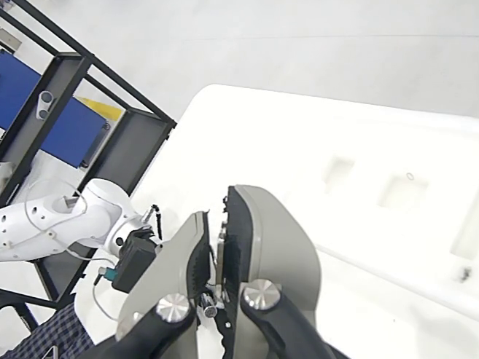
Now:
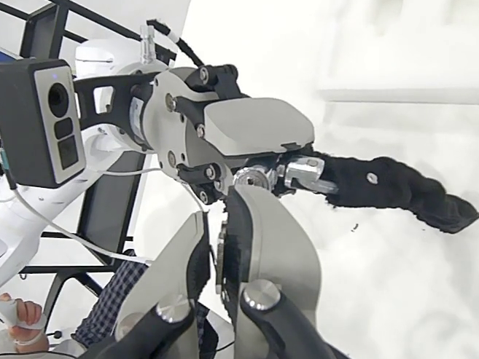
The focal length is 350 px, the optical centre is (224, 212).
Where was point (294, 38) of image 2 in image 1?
[265, 164]
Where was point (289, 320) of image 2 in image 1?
on the gripper
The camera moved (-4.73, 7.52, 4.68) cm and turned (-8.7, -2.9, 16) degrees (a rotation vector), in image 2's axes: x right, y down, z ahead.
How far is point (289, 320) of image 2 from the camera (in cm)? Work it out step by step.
Same point in image 1: it moves with the camera, so can't triangulate
Depth ~ 7.9 cm
